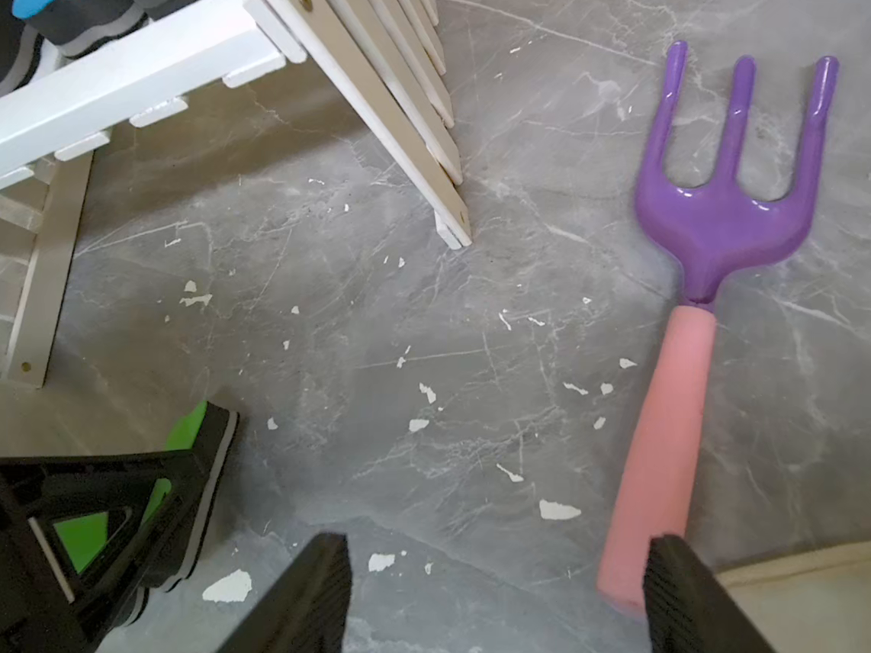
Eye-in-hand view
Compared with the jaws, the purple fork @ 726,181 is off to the right.
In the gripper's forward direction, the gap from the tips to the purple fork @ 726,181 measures 15.6 cm.
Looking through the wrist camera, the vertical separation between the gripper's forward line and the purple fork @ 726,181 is 1.9 cm up.
